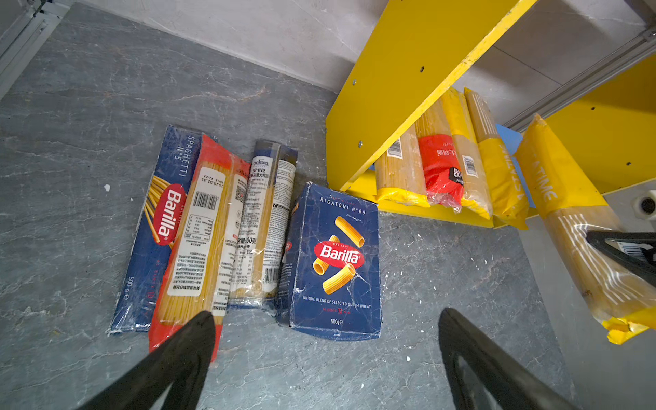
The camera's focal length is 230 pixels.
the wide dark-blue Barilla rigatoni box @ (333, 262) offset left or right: 1.1 cm right
